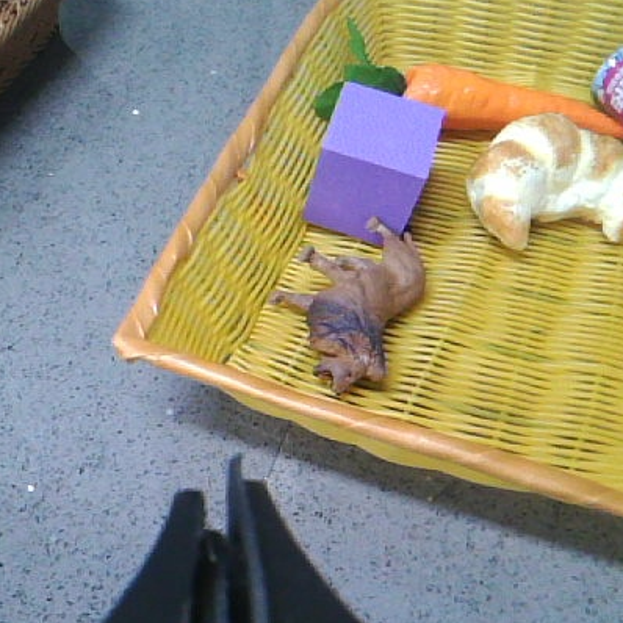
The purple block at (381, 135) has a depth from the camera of 425 mm.
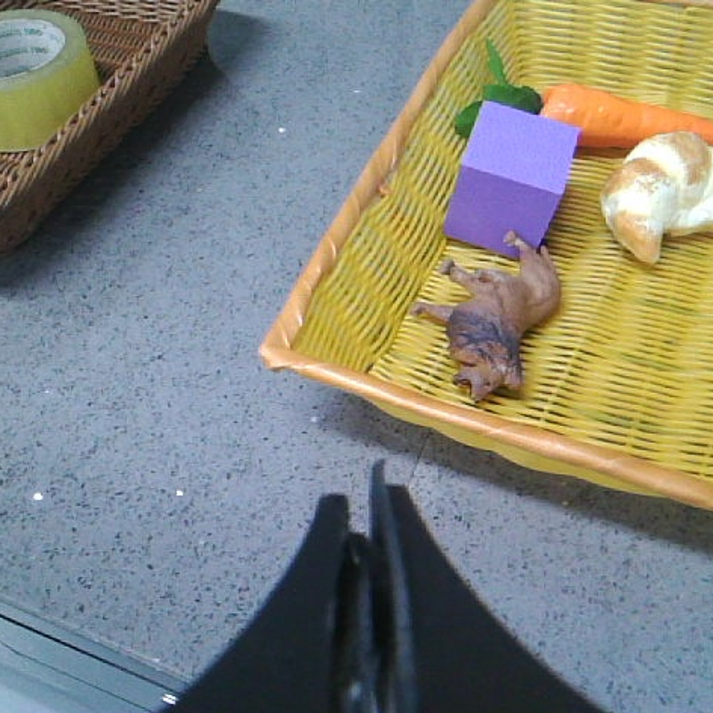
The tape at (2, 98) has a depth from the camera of 505 mm.
